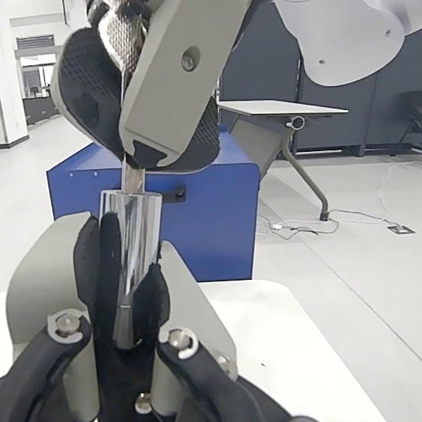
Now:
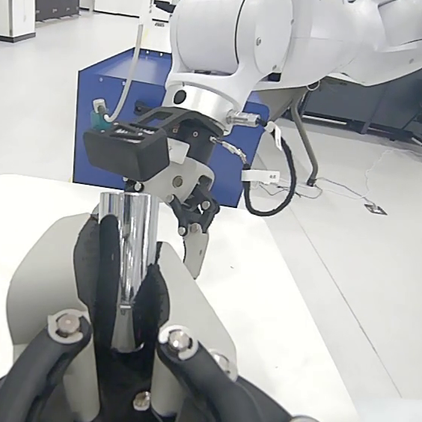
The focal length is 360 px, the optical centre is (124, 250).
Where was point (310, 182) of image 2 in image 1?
[323, 217]
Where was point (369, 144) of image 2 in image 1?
[372, 165]
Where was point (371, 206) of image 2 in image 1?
[395, 227]
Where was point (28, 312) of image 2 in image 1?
moved
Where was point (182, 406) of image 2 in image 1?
on the gripper
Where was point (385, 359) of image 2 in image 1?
out of view
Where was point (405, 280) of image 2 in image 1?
out of view
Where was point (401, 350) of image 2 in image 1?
out of view
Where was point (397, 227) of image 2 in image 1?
out of view
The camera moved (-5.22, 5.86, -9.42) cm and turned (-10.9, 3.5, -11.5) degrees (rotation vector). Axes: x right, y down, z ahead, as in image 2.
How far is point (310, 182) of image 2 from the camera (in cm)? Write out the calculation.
In image 1: (323, 217)
Lens distortion: small
Without the rotation = (323, 217) rotated by (10.9, -3.5, 11.5) degrees = (309, 187)
Parallax in y = 187 - 182 = 5 px, too small to triangulate
Depth ≈ 261.7 cm
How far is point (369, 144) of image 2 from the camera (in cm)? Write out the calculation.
In image 1: (372, 165)
Lens distortion: too large to triangulate
Depth ≈ 377.4 cm
